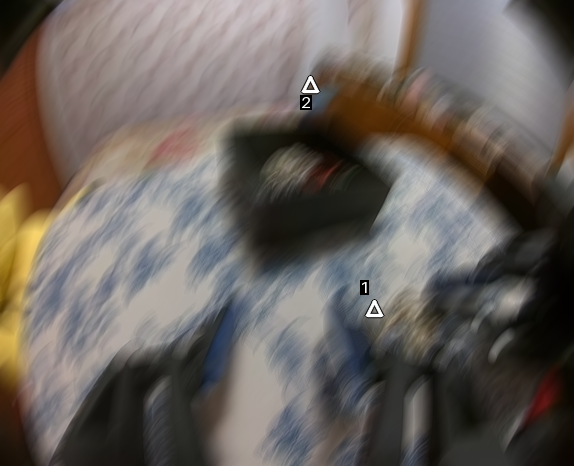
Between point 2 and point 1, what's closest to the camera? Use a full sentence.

The nearer to the camera, of point 2 and point 1, is point 1.

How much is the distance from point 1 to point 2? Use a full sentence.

From point 1 to point 2 it is 2.367 meters.

